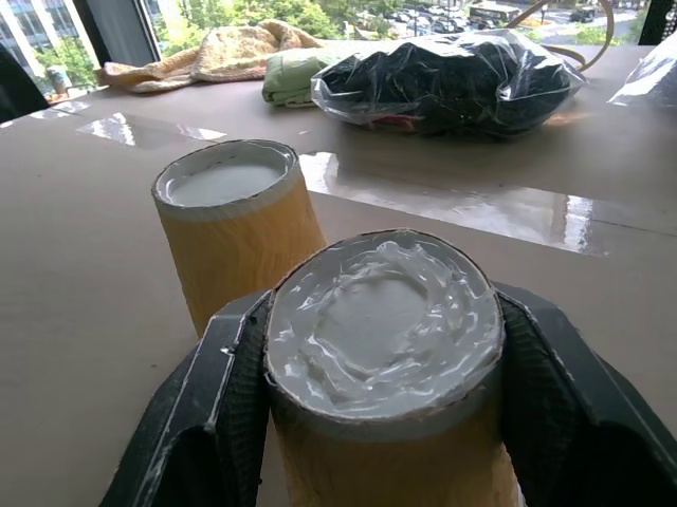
**distance camera the spot at (352,106)**
Around 13.1 inches

**In this picture, how far from the camera is the spot at (526,131)?**
Around 12.6 inches

**Looking at this photo, what's the depth of the spot at (422,74)?**
Around 12.5 inches

**what is distance of the spot at (286,53) to the camera**
Around 18.5 inches

